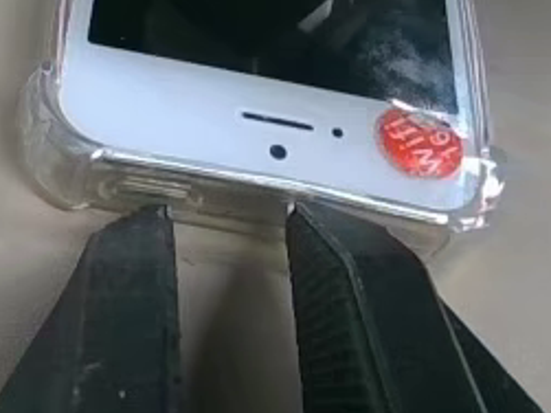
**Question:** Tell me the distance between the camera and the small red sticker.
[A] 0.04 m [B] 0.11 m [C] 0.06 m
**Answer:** [B]

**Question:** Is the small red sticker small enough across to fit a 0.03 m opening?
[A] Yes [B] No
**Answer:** [A]

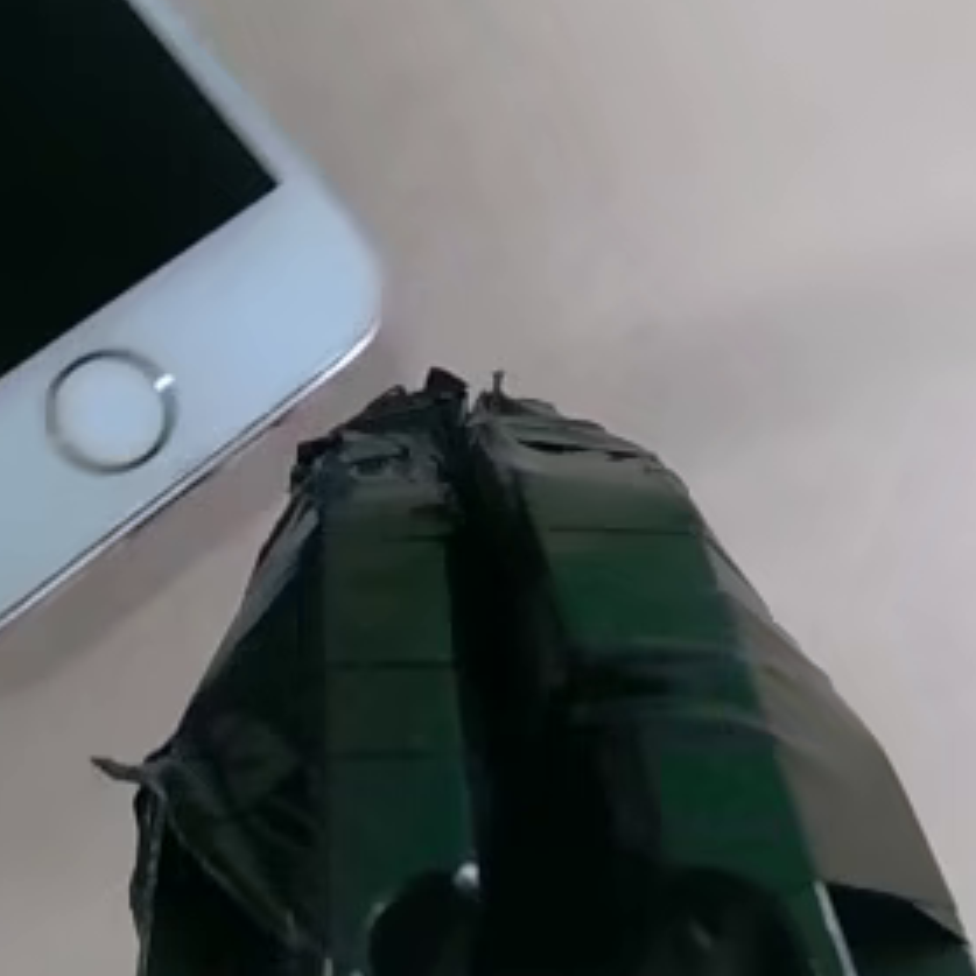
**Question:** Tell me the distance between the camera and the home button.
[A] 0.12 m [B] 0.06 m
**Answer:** [A]

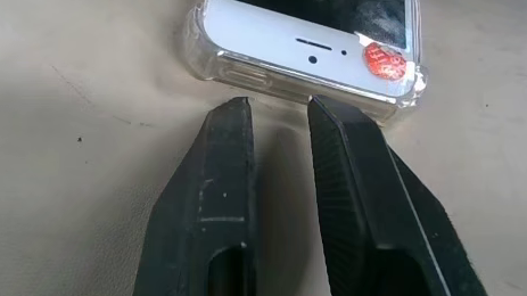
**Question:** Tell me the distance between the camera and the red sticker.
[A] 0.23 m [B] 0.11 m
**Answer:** [B]

